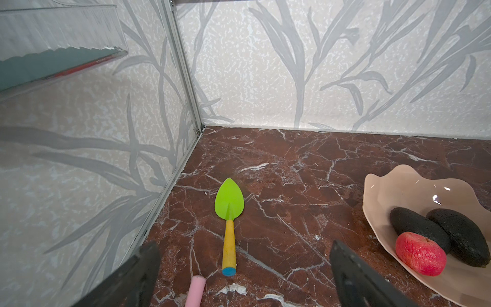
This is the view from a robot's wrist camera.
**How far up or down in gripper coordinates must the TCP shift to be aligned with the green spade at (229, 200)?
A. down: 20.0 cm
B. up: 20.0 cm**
A.

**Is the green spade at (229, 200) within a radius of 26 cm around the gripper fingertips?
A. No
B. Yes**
A.

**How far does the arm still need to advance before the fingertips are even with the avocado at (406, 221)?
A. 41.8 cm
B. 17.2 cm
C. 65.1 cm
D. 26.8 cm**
B.

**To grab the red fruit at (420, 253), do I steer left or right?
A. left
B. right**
B.

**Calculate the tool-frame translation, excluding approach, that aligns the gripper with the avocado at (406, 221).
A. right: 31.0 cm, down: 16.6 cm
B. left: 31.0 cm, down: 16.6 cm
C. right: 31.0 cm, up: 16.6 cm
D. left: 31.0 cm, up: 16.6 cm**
A.

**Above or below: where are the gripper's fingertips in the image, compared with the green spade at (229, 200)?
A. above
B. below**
B.

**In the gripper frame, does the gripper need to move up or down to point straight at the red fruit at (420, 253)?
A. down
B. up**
A.

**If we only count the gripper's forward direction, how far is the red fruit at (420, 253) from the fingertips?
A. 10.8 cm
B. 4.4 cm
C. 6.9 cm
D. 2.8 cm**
A.

